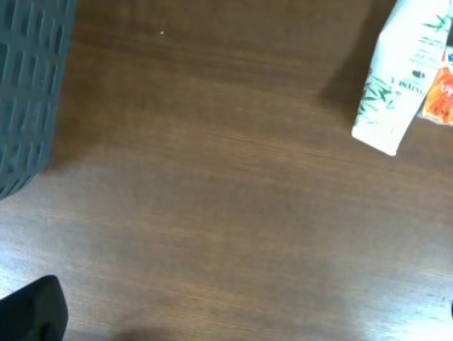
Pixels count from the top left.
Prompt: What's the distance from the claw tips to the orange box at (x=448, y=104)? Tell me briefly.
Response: That's about 36.9 centimeters.

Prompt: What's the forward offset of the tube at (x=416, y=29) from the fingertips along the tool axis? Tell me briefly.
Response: About 33.0 centimeters.

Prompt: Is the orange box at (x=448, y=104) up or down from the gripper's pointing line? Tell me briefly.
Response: Go down.

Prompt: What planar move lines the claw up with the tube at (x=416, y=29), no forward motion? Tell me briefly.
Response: Approximately 15.0 centimeters to the right and 1.4 centimeters up.

